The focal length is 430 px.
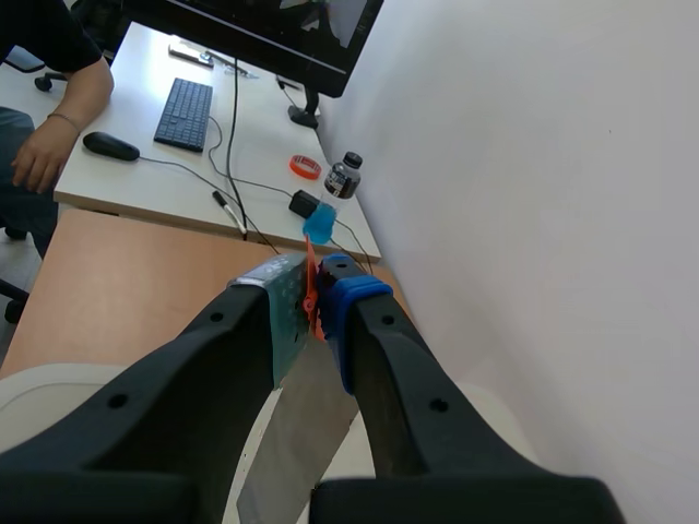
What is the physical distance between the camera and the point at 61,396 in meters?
0.319

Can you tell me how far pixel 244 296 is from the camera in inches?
3.89

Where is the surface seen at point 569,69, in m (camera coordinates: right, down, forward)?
(0.347, -0.310, 0.688)

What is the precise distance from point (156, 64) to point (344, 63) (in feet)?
1.911

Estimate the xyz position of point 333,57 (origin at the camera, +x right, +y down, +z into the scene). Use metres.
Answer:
(-0.063, -0.567, 1.193)

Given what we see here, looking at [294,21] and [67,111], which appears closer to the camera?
[67,111]

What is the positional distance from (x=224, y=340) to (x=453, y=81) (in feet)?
3.253

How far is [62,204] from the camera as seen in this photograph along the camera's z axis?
76.5cm

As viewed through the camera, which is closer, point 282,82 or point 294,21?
point 294,21

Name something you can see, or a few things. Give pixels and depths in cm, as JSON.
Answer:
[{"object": "keyboard", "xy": [189, 111], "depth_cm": 114.4}, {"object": "thin orange handle", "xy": [309, 286], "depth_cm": 12.8}]

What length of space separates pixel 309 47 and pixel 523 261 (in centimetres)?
84.2

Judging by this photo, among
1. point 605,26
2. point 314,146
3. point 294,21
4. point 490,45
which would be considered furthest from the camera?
point 314,146

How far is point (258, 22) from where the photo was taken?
110.6 centimetres

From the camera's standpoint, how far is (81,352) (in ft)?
1.883

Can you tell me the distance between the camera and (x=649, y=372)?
526mm

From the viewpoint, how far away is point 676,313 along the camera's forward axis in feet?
1.674

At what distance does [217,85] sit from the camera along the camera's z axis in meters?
1.373

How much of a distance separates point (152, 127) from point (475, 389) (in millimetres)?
950
